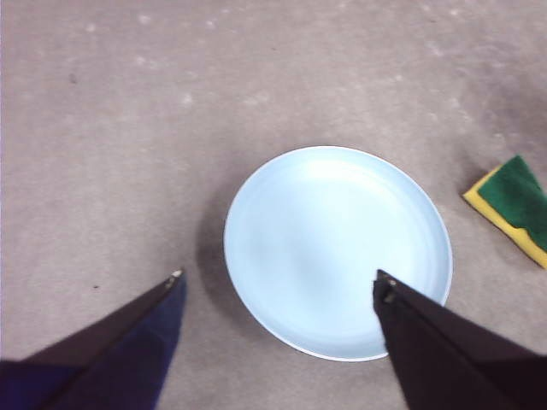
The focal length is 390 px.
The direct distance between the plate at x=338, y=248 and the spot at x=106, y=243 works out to 21.5 centimetres.
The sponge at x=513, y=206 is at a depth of 37.6 centimetres.
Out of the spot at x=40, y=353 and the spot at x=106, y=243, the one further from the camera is the spot at x=106, y=243.
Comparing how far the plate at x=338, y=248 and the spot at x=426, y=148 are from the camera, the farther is the spot at x=426, y=148.
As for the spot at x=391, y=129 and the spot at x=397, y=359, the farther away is the spot at x=391, y=129.
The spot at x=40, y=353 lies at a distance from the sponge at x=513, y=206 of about 40.3 centimetres.
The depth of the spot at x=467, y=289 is 36.5 centimetres.
